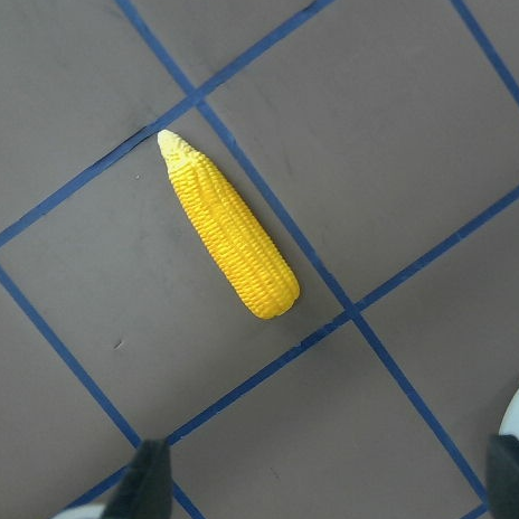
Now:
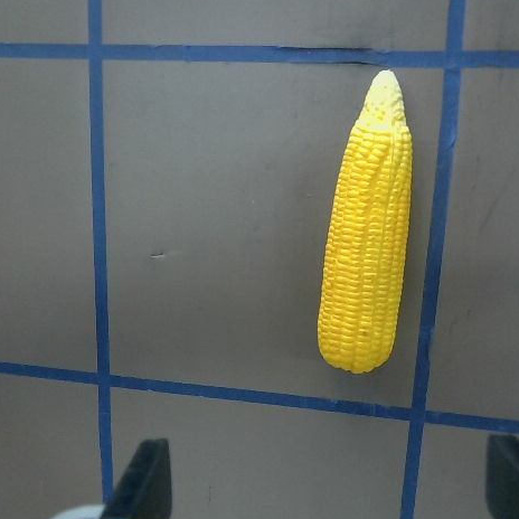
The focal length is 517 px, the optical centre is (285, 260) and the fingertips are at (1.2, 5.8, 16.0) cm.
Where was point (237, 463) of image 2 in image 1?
[275, 438]
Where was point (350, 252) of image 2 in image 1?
[222, 243]
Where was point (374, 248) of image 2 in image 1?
[234, 230]
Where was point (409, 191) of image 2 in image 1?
[229, 185]
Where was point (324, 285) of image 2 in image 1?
[226, 275]
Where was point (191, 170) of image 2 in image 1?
[97, 276]
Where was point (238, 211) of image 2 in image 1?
[146, 277]
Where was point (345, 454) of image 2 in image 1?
[333, 373]
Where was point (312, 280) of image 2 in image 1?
[222, 281]
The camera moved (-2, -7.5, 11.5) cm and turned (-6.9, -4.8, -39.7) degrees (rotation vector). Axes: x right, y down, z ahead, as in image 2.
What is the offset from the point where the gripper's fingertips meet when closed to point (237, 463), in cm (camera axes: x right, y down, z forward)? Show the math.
Match in image 1: (275, 438)
Lens distortion: small
With the camera's turn undone = (275, 438) rotated by (6.9, 4.8, 39.7) degrees = (228, 343)
Disparity in y = 343 - 463 = -120 px
Pixels from centre = 343 - 260 = 83 px
Depth = (focal length * move down - pixels from centre * move ahead) / disparity = (517 * (-7.5) - 83 * 11.5) / (-120) = (-3877.5 - 954.5) / (-120) = -4832 / (-120) = 40.3 cm
Right of the camera = (x - centre x) * depth / focal length = (237 - 285) * 40.3 / 517 = -3.7 cm
Down from the camera = (y - centre y) * depth / focal length = (463 - 260) * 40.3 / 517 = 15.8 cm
Offset = (right, down, depth) - fingertips = (-3.7, 15.8, 40.3) - (1.2, 5.8, 16.0) = (-4.9, 10.0, 24.3) cm
Between the fingers? no
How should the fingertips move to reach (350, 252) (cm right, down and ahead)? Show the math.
Match in image 1: (222, 243)
Lens distortion: small
With the camera's turn undone = (222, 243) rotated by (6.9, 4.8, 39.7) degrees = (308, 163)
Disparity in y = 163 - 252 = -89 px
Pixels from centre = 163 - 260 = -97 px
Depth = (focal length * move down - pixels from centre * move ahead) / disparity = (517 * (-7.5) - (-97) * 11.5) / (-89) = (-3877.5 - (-1115.5)) / (-89) = -2762 / (-89) = 31.0 cm
Right of the camera = (x - centre x) * depth / focal length = (350 - 285) * 31.0 / 517 = 3.9 cm
Down from the camera = (y - centre y) * depth / focal length = (252 - 260) * 31.0 / 517 = -0.5 cm
Offset = (right, down, depth) - fingertips = (3.9, -0.5, 31.0) - (1.2, 5.8, 16.0) = (2.7, -6.3, 15.0) cm
Between the fingers? no
